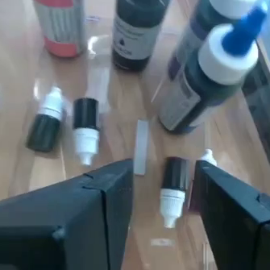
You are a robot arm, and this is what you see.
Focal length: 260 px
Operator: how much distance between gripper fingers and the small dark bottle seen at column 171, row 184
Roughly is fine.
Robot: 8 centimetres
